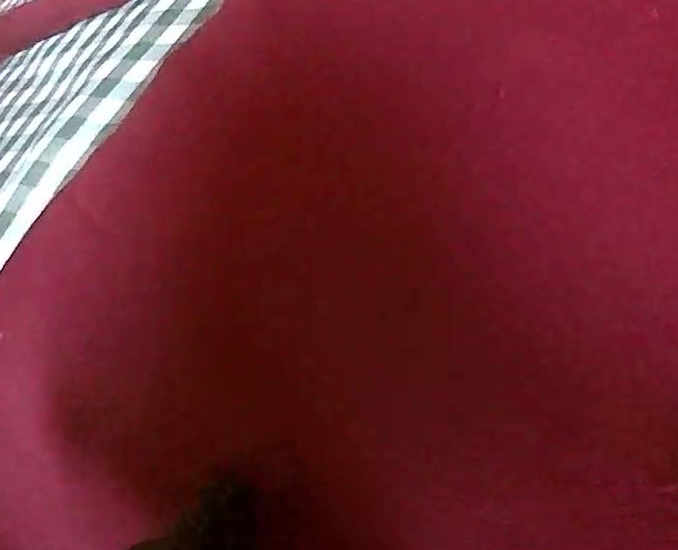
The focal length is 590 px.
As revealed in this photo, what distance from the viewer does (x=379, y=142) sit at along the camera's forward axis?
0.148 metres

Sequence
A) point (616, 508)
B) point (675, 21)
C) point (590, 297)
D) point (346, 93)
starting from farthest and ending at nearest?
point (346, 93) → point (675, 21) → point (590, 297) → point (616, 508)

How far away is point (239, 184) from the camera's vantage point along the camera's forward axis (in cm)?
16.1

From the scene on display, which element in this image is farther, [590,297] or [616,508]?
[590,297]

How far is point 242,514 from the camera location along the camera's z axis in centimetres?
10.8

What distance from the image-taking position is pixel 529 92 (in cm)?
13.6

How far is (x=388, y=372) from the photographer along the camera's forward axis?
117 mm

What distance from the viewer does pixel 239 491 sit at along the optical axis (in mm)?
110

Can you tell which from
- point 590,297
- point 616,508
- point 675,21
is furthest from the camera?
point 675,21

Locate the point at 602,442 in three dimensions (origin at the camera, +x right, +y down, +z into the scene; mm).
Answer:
(45, 29, 93)

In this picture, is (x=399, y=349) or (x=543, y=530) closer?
(x=543, y=530)

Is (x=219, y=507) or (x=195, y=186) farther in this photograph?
(x=195, y=186)

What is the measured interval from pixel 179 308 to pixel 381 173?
6.1 centimetres

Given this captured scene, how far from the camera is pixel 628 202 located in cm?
11.2

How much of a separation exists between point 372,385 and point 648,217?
2.60 inches

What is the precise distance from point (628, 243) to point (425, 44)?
87mm

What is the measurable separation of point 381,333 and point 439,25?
9.7 centimetres

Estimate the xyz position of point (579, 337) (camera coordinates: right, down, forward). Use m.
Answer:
(0.045, 0.012, 0.103)

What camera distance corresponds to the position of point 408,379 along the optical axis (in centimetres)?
11.4

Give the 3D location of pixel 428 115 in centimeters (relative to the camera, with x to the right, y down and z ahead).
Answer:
(2.2, -4.1, 14.6)

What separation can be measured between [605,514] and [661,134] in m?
0.084

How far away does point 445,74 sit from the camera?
0.496 ft

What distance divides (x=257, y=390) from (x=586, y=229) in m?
0.078
